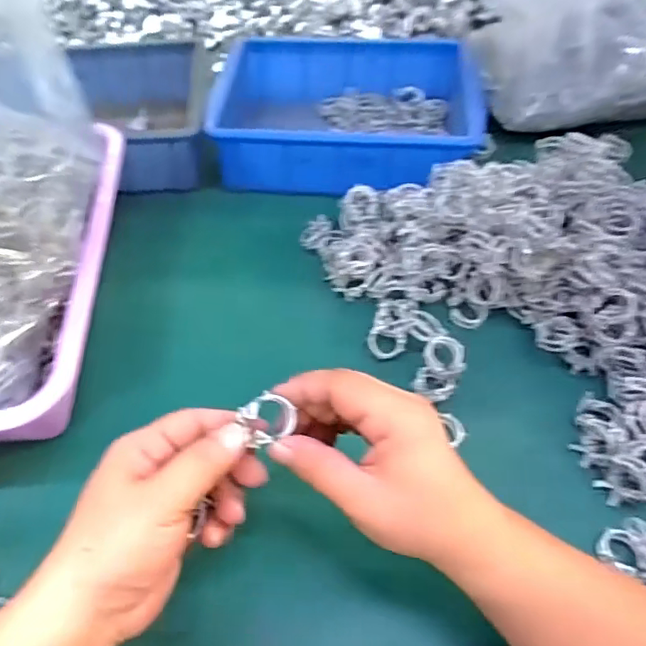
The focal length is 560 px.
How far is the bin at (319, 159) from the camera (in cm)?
56.4
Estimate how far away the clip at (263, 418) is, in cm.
28.8
